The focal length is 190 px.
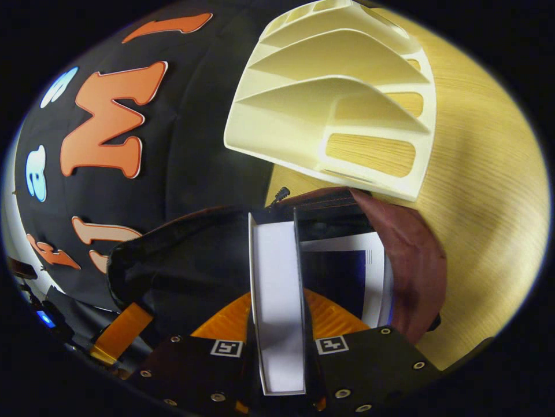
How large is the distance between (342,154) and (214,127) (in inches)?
13.00

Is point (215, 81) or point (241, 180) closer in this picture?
point (215, 81)

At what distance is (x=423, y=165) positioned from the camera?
0.483 ft

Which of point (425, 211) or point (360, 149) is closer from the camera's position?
point (425, 211)

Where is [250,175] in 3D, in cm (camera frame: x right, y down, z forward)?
(-8.2, -11.3, 54.3)

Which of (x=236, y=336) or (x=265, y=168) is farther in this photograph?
(x=265, y=168)

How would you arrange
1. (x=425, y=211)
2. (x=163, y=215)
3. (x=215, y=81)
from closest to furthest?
(x=425, y=211), (x=215, y=81), (x=163, y=215)

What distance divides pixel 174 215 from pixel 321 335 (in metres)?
0.531

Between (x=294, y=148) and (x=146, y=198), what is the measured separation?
0.416m

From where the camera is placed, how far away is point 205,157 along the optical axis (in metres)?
0.444

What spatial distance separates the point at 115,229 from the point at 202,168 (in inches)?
13.78

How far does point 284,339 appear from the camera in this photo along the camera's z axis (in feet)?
0.309

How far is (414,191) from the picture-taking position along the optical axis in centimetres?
16.0

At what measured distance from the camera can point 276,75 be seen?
23.4cm

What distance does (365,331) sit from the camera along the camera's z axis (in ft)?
0.211

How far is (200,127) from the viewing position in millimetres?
396

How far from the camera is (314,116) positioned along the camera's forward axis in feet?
0.898

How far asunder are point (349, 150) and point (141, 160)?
0.465m

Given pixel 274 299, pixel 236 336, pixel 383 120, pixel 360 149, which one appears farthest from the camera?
pixel 360 149

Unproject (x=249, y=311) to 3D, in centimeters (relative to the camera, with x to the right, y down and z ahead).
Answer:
(-1.9, 8.0, 10.8)

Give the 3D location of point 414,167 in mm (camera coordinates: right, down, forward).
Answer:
(151, -52, 159)

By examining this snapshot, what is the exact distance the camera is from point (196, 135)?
0.401 meters

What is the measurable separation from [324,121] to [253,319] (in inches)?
13.07
